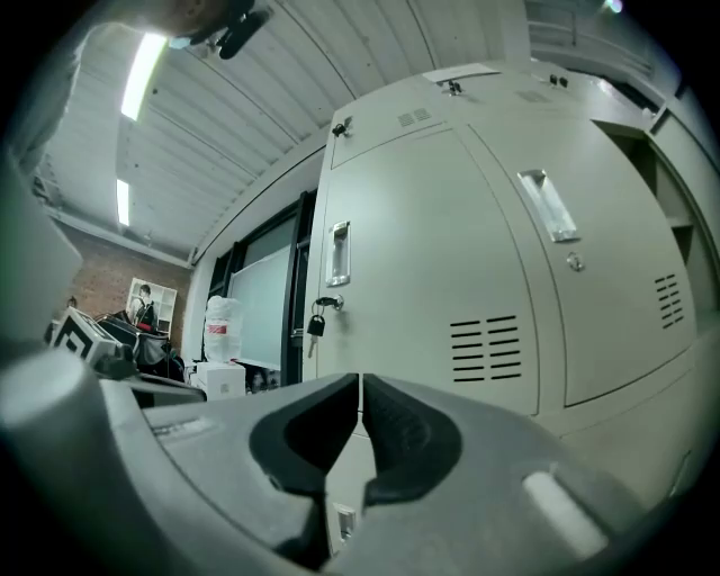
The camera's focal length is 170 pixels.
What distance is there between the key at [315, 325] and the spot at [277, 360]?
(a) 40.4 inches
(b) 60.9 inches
b
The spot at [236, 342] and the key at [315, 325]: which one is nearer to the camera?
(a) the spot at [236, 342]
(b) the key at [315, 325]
b
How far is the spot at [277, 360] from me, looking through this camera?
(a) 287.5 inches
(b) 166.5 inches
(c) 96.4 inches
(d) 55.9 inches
d
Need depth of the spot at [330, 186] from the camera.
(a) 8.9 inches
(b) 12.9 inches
b
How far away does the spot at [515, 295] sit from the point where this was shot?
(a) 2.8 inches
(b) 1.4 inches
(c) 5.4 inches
c
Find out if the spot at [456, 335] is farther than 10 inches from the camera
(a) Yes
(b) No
b
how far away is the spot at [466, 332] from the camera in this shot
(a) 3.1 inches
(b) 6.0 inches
b
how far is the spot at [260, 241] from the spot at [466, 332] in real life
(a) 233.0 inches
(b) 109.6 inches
b
